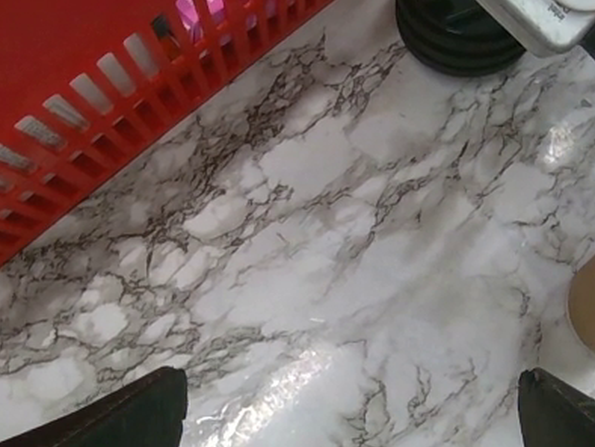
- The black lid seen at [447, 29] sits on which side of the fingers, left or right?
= right
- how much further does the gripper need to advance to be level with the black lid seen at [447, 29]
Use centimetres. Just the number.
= 25.8
